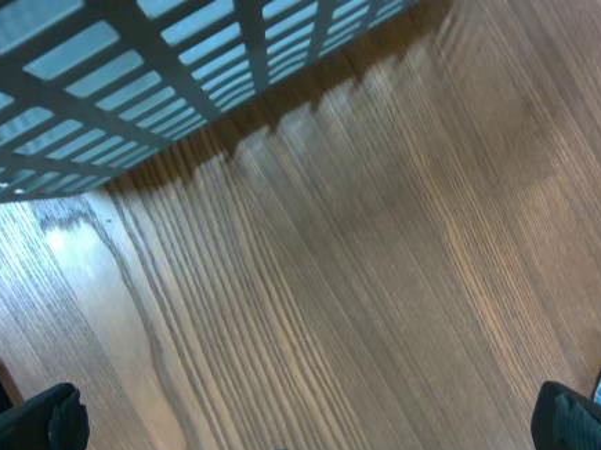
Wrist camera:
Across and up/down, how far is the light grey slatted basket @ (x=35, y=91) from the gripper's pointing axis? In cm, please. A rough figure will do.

Left: 8 centimetres, up: 6 centimetres.

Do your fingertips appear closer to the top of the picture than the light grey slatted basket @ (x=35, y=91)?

No.

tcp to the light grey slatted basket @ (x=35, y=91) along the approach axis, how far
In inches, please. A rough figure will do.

Around 3 inches.

